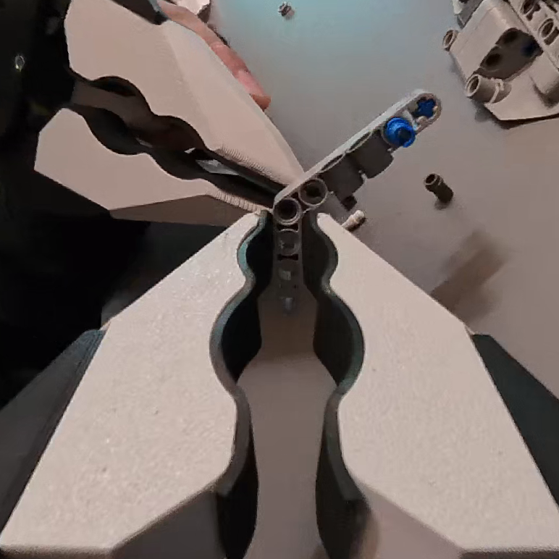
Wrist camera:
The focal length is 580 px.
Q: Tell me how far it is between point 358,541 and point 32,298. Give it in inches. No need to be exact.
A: It comes to 13 in.
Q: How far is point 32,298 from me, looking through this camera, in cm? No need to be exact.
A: Its depth is about 35 cm.
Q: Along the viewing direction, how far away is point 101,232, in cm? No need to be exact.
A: It's about 34 cm away.
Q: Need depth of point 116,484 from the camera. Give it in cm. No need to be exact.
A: Depth: 7 cm.
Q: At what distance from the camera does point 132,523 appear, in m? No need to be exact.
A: That's 0.07 m.
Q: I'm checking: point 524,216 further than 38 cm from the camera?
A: No.
